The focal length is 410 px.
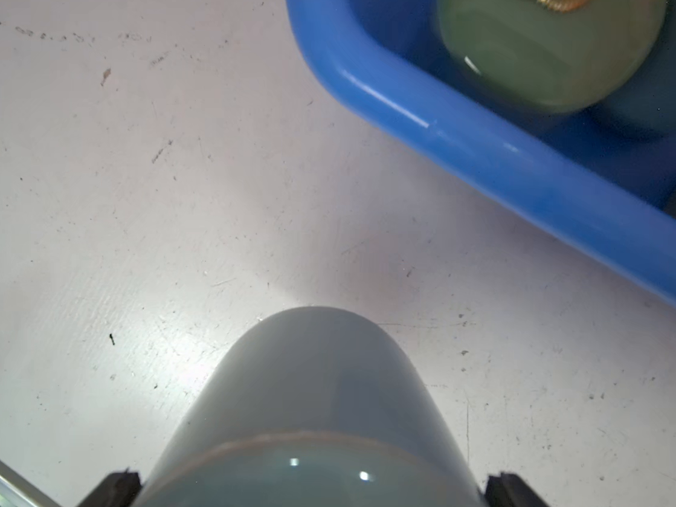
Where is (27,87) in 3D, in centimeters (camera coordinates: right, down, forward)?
(-19.7, -9.8, 25.2)

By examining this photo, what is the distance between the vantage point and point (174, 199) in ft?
0.816

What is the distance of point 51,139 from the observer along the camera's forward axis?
0.824 feet

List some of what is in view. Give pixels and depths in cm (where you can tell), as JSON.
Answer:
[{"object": "bright-blue basket", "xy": [513, 156], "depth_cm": 11.7}, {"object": "grey-blue tea canister", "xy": [312, 395]}]

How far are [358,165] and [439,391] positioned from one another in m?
0.135

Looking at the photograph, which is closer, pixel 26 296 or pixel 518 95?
pixel 518 95

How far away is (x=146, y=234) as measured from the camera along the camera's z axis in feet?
0.817

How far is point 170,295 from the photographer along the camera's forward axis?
249 mm

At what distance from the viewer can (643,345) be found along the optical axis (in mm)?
239

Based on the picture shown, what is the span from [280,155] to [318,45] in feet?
0.422

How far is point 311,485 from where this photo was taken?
59mm

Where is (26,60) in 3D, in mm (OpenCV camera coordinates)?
(-197, -114, 252)

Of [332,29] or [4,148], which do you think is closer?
[332,29]

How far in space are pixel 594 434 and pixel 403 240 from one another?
0.153 metres

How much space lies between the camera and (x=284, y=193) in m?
0.246

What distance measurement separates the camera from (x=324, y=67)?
0.399 feet

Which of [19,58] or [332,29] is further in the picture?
[19,58]

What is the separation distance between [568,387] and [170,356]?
240 mm
